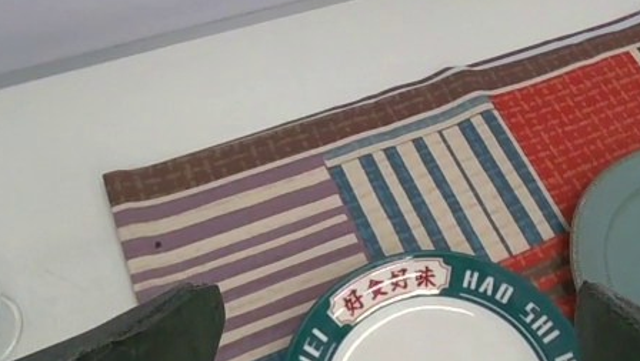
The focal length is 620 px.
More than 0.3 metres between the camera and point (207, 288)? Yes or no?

no

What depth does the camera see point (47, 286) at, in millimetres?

438 millimetres

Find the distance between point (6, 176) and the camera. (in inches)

19.2 inches

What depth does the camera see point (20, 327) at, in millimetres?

422 millimetres

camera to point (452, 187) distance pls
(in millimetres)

474 millimetres

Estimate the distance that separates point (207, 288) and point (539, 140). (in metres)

0.408 metres

